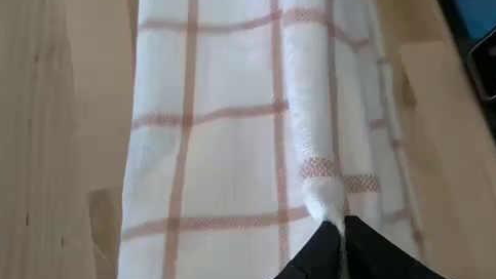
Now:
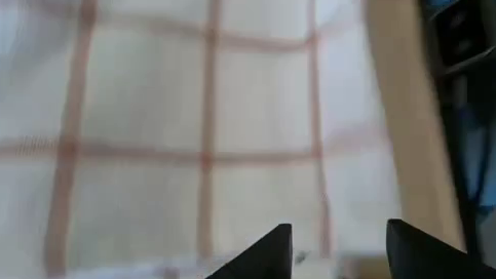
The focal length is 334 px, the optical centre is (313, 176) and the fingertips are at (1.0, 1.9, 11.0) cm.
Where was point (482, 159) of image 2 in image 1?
out of view
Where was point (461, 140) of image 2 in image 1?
out of view
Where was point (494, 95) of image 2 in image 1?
out of view
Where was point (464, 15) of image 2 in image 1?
out of view
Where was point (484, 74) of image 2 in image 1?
out of view
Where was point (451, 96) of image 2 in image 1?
out of view
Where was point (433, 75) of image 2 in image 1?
[480, 101]
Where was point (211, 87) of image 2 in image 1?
[281, 154]
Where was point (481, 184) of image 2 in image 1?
out of view
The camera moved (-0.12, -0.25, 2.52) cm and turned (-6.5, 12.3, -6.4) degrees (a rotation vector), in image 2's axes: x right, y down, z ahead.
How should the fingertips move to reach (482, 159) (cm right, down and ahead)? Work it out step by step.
Same point in image 1: out of view, so can't triangulate
Estimated depth ≈ 24.2 cm
Right of the camera = (x - centre x) * depth / focal length = (482 - 313) * 24.2 / 334 = 12.2 cm
Down from the camera = (y - centre y) * depth / focal length = (159 - 176) * 24.2 / 334 = -1.2 cm
From the fingertips = (right, down, depth) - fingertips = (12.2, -1.2, 24.2) - (1.0, 1.9, 11.0) = (11.2, -3.1, 13.2) cm
Between the fingers? no
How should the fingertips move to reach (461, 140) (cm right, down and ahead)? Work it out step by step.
Same point in image 1: out of view, so can't triangulate
Estimated depth ≈ 24.3 cm
Right of the camera = (x - centre x) * depth / focal length = (461 - 313) * 24.3 / 334 = 10.8 cm
Down from the camera = (y - centre y) * depth / focal length = (140 - 176) * 24.3 / 334 = -2.6 cm
From the fingertips = (right, down, depth) - fingertips = (10.8, -2.6, 24.3) - (1.0, 1.9, 11.0) = (9.8, -4.5, 13.3) cm
Between the fingers? no
